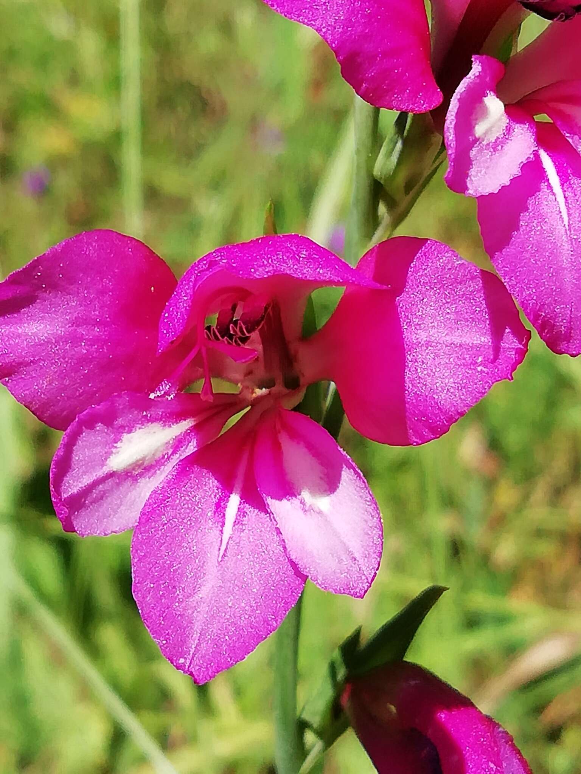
Find out if the dark anther at (235, 327) is farther than 6 centimetres from the camera
yes
What depth does the camera see the magenta flower petal at (211, 559) at?
It's roughly 12 centimetres from the lens.
Point (490, 203): more than 20 centimetres from the lens or not?
no
Estimate the distance between the camera and point (114, 279).
Looks like 12 centimetres.
For the log: distance between point (490, 203) and the magenta flower petal at (211, 559)?
Around 4 centimetres, point to point.
